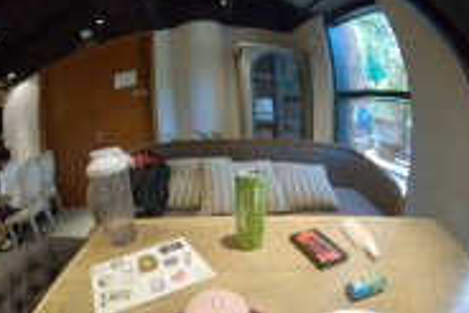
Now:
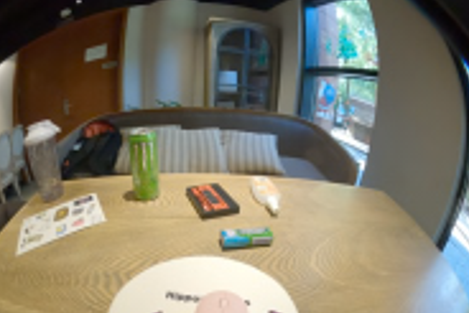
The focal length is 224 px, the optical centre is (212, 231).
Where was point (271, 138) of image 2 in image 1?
[321, 169]
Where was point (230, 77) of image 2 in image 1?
[266, 105]
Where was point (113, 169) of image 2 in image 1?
[167, 203]
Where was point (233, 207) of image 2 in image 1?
[343, 255]
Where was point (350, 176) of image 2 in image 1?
[398, 205]
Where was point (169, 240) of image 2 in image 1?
[300, 296]
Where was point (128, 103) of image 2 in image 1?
[164, 132]
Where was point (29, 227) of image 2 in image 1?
[104, 279]
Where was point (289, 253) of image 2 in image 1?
[397, 296]
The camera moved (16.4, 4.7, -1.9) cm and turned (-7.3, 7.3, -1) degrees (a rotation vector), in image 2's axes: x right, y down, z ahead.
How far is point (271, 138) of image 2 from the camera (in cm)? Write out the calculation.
Match in image 1: (321, 169)
Lens distortion: too large to triangulate
Depth by eye: about 131.0 cm
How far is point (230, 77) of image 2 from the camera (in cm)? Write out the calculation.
Match in image 1: (266, 105)
Lens distortion: too large to triangulate
Depth by eye: about 205.8 cm
